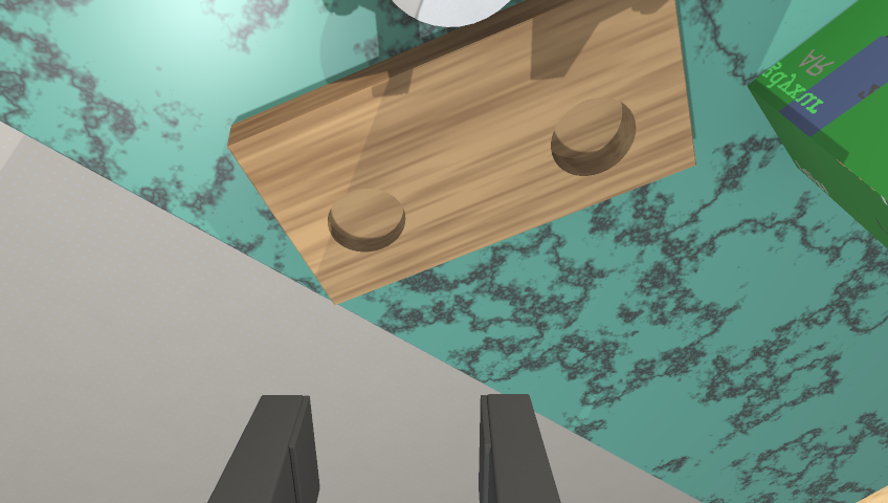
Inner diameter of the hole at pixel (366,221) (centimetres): 3.0
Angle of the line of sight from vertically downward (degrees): 39
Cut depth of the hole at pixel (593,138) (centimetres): 1.4
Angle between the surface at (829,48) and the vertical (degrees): 0
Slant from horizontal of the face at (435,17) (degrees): 0
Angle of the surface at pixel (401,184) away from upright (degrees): 90
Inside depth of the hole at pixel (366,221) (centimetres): 0.8
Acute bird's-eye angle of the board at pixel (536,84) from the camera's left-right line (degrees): 20
